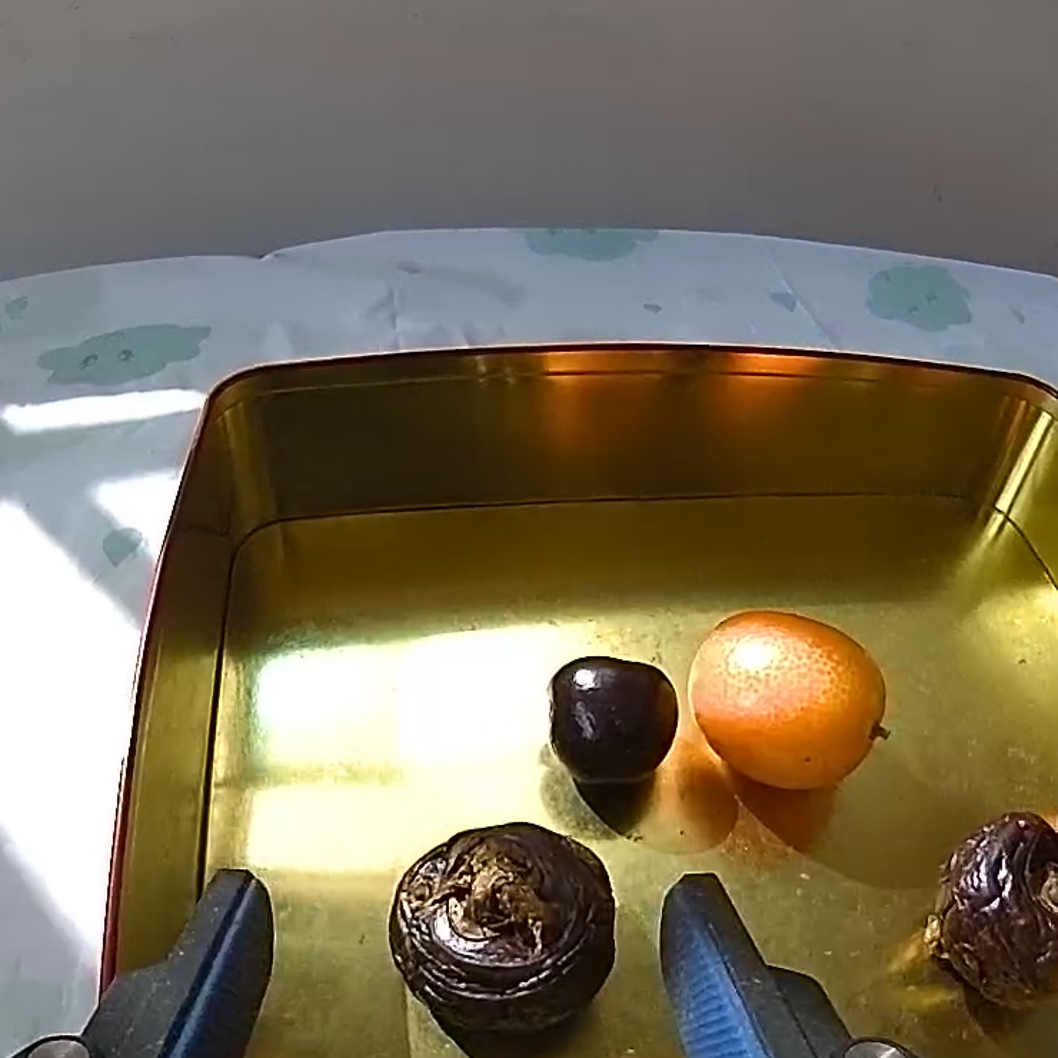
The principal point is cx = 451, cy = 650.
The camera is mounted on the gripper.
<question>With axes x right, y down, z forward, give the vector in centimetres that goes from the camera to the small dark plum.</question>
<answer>(2.8, 1.1, 16.7)</answer>
